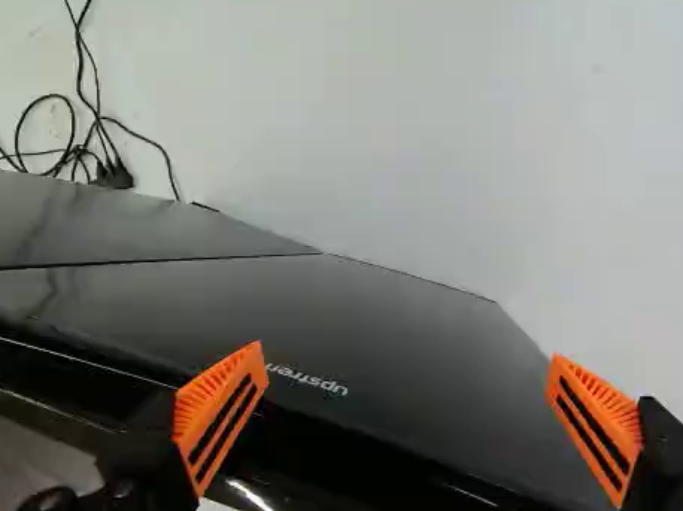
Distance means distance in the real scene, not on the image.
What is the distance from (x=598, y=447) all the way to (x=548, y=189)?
85.7 cm

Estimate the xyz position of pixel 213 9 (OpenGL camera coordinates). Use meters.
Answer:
(-0.338, 0.670, -1.103)

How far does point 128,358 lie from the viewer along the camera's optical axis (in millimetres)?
226

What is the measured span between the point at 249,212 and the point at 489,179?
66.0cm

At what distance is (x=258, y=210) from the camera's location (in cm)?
106.6

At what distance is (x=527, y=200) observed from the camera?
2.753 feet

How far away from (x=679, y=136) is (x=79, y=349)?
44.34 inches

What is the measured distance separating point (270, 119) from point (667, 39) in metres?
1.011

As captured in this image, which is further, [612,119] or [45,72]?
[45,72]

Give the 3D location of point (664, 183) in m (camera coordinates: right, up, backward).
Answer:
(0.770, 0.178, -0.743)

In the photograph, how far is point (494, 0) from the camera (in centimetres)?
87.1

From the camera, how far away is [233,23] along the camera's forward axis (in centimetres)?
108.5

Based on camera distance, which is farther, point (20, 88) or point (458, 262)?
point (20, 88)

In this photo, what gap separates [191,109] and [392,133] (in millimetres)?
583

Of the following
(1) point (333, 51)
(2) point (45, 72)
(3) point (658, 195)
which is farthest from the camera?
(2) point (45, 72)

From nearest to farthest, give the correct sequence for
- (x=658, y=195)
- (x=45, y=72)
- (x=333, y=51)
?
(x=658, y=195) < (x=333, y=51) < (x=45, y=72)

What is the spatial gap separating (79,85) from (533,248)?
4.572 feet

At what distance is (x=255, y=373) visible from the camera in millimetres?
175

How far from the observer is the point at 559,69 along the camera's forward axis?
32.33 inches

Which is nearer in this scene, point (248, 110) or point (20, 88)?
point (248, 110)

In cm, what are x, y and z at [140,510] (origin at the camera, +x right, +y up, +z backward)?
(-5.5, -7.1, -10.4)

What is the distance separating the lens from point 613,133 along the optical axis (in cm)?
78.1

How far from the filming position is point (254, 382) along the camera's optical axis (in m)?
0.174
